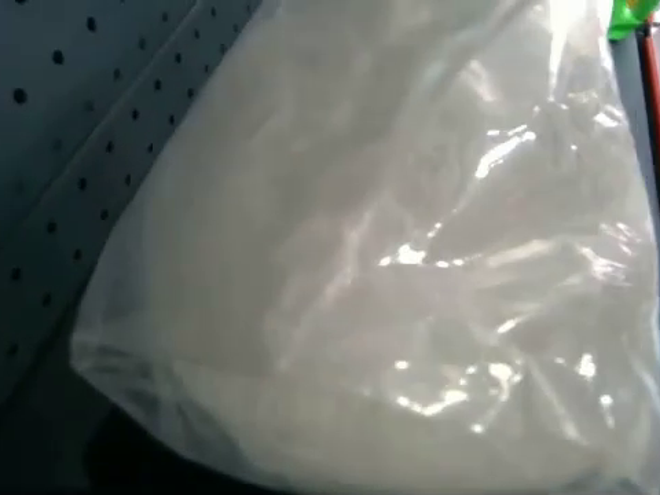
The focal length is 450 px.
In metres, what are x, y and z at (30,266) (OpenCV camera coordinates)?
(-0.138, 0.009, 0.213)

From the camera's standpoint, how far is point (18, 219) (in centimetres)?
20.4

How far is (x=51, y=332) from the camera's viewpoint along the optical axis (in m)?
0.227

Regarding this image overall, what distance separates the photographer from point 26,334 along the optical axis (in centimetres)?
21.5

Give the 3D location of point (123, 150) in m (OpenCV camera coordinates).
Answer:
(-0.115, -0.054, 0.258)

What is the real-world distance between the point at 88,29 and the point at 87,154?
0.061 m

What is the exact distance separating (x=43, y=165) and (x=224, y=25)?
183 millimetres

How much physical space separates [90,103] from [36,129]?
35mm

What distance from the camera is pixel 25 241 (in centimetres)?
20.9

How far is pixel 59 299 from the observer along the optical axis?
0.754ft

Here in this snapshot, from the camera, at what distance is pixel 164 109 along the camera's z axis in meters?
0.285

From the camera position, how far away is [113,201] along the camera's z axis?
0.254 metres

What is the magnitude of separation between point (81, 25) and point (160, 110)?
65mm

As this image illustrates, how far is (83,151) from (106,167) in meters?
0.016

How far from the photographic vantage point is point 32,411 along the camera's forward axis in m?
0.212

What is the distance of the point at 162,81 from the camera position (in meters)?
0.281

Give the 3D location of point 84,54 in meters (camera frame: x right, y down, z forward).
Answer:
(-0.120, -0.095, 0.226)
